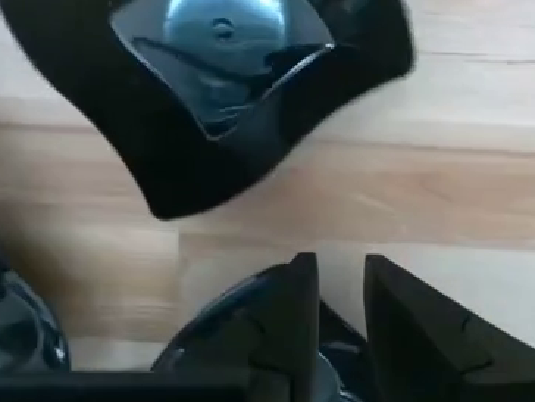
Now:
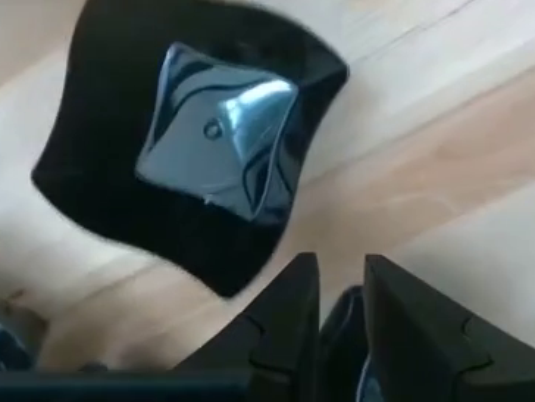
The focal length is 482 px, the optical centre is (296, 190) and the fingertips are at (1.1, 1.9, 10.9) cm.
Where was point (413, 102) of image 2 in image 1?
[426, 120]
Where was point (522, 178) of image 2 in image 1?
[473, 240]
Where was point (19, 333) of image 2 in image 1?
out of view
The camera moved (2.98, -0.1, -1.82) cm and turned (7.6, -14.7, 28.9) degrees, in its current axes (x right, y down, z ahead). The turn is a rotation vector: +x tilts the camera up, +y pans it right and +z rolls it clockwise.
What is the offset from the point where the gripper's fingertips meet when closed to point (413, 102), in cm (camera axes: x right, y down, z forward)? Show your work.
In image 1: (426, 120)
Lens distortion: small
Without the rotation = (426, 120) rotated by (-7.6, 14.7, -28.9) degrees = (522, 88)
Parallax in x = 522 - 413 = 109 px
Pixels from centre = 522 - 296 = 226 px
Depth = (focal length * move right - pixels from centre * move ahead) / parallax = (482 * 2.98 - 226 * (-1.82)) / 109 = (1436.36 - (-411.32)) / 109 = 1847.68 / 109 = 17.0 cm
Right of the camera = (x - centre x) * depth / focal length = (413 - 296) * 17.0 / 482 = 4.1 cm
Down from the camera = (y - centre y) * depth / focal length = (102 - 190) * 17.0 / 482 = -3.1 cm
From the fingertips = (right, down, depth) - fingertips = (4.1, -3.1, 17.0) - (1.1, 1.9, 10.9) = (3.0, -5.0, 6.1) cm
Between the fingers? no
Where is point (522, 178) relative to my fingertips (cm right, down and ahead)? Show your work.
In image 1: (473, 240)
Lens distortion: small
Without the rotation = (473, 240) rotated by (-7.6, 14.7, -28.9) degrees = (649, 174)
Parallax in x = 649 - 522 = 127 px
Pixels from centre = 649 - 296 = 353 px
Depth = (focal length * move right - pixels from centre * move ahead) / parallax = (482 * 2.98 - 353 * (-1.82)) / 127 = (1436.36 - (-642.46)) / 127 = 2078.82 / 127 = 16.4 cm
Right of the camera = (x - centre x) * depth / focal length = (522 - 296) * 16.4 / 482 = 7.7 cm
Down from the camera = (y - centre y) * depth / focal length = (178 - 190) * 16.4 / 482 = -0.4 cm
From the fingertips = (right, down, depth) - fingertips = (7.7, -0.4, 16.4) - (1.1, 1.9, 10.9) = (6.6, -2.3, 5.5) cm
Between the fingers? no
